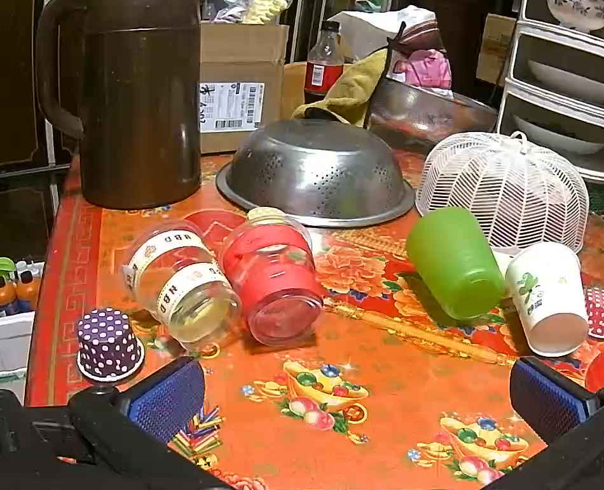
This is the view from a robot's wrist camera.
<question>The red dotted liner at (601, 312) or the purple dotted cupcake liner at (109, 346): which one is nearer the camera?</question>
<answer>The purple dotted cupcake liner.</answer>
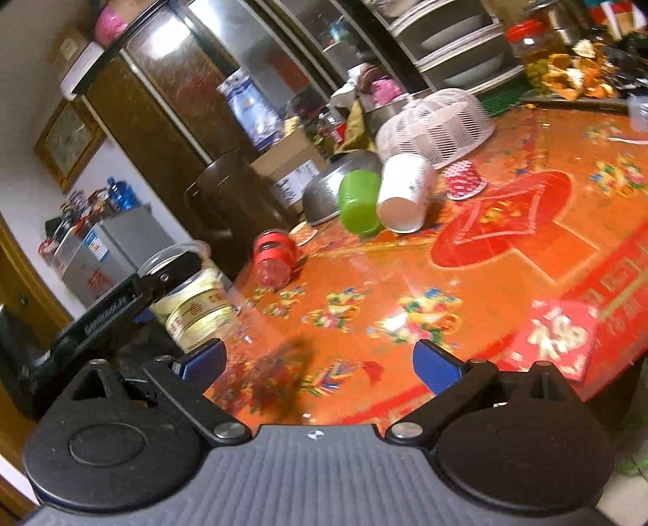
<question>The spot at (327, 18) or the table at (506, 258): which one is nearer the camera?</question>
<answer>The table at (506, 258).</answer>
